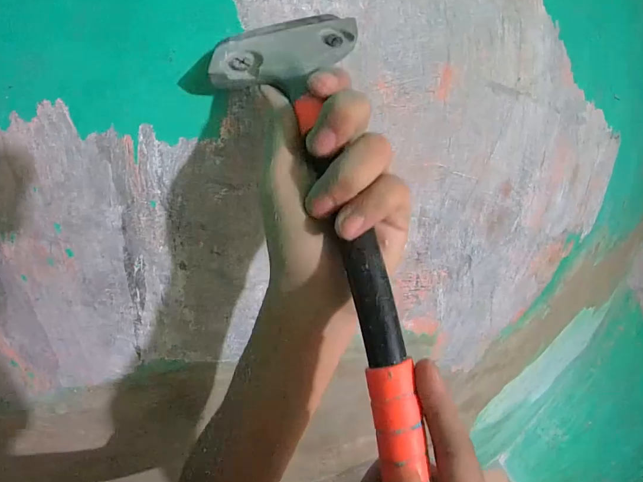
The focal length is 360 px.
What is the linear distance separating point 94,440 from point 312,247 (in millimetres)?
360

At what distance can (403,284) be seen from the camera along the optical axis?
0.394 metres

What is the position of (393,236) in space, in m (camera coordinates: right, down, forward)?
(0.038, -0.003, 0.190)

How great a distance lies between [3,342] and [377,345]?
0.967ft

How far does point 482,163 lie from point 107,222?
35.7cm

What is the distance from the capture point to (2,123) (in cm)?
14.7

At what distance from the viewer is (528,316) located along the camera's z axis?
0.662 meters

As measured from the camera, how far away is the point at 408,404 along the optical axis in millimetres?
150

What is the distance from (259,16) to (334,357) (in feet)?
0.713

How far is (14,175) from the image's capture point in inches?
6.54

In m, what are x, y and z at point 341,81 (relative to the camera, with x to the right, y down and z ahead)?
(0.014, -0.083, 0.178)

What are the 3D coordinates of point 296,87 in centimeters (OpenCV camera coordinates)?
(-1.0, -8.2, 18.4)

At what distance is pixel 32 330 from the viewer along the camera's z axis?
0.220 m

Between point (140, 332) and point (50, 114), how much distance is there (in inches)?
7.60

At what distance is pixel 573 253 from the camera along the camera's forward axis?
634mm

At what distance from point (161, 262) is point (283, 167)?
136mm

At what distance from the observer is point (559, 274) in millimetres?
649

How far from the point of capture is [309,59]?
18.6 centimetres
